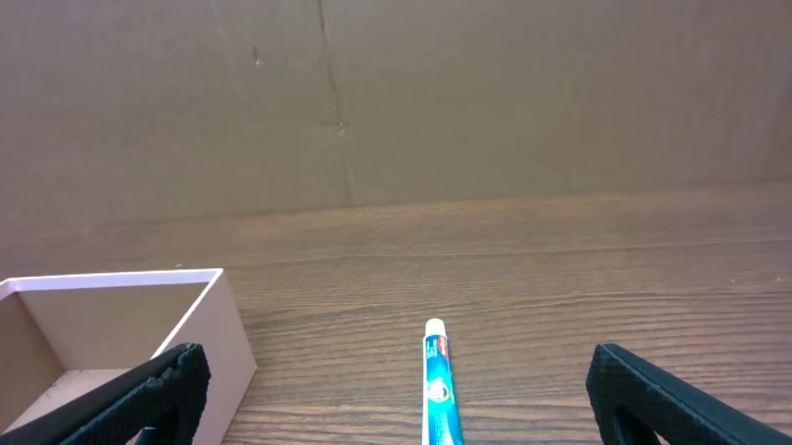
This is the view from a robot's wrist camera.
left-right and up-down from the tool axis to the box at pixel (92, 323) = Left: 25.8 centimeters, down: 14.9 centimeters.
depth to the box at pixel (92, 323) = 33.9 centimeters.
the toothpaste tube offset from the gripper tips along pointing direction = 12.2 centimeters.
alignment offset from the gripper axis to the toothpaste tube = Right: 3.3 centimeters, down: 16.2 centimeters.
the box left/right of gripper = Left.
